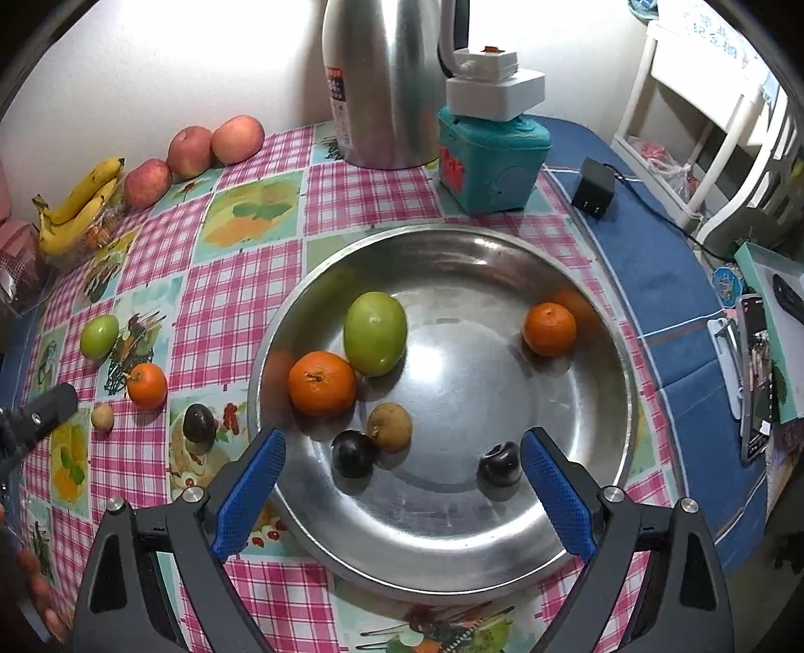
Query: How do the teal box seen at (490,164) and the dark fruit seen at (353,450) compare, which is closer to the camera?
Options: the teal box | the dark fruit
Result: the dark fruit
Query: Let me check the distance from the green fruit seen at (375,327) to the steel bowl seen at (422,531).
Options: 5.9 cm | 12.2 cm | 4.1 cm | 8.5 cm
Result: 12.2 cm
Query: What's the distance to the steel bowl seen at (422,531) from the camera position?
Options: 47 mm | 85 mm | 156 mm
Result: 156 mm
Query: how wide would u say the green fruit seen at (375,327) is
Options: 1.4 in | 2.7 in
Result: 1.4 in
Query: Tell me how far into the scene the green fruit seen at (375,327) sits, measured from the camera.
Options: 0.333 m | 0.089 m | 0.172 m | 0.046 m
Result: 0.172 m
